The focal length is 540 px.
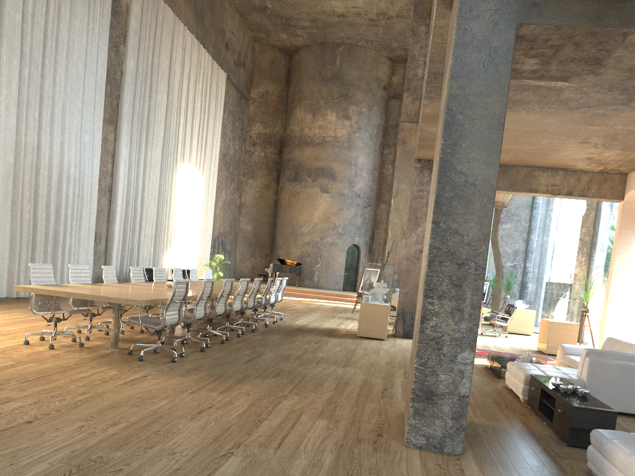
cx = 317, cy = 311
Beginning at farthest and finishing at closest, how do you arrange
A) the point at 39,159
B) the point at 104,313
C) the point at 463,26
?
the point at 39,159
the point at 104,313
the point at 463,26

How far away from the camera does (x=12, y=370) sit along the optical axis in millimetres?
5468

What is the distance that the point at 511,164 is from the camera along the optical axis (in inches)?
442

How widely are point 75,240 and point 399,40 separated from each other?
1754cm

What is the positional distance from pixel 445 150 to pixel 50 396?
3841 millimetres

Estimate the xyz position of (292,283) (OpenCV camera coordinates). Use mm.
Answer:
(-1200, -1344, 26047)

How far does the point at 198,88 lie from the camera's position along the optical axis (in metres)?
19.3

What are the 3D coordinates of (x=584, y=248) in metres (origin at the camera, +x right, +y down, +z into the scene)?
(7.49, -1.76, 15.28)

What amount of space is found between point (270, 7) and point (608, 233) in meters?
17.4

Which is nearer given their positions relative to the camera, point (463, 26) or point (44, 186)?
point (463, 26)

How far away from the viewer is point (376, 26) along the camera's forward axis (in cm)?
2279

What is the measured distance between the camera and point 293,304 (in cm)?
1881

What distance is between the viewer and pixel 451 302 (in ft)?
13.8

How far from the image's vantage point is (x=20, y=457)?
333 cm

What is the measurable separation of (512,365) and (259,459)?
14.6 feet

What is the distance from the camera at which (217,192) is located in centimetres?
2298

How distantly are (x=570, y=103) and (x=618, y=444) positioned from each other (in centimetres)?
528

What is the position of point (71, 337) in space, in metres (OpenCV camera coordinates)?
(-3.48, 0.36, 7.69)

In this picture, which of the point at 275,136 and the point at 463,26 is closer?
the point at 463,26

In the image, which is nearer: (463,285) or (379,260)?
(463,285)

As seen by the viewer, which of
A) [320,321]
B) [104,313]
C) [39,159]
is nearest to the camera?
[104,313]

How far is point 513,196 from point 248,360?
1320cm

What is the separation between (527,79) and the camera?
5.02 m
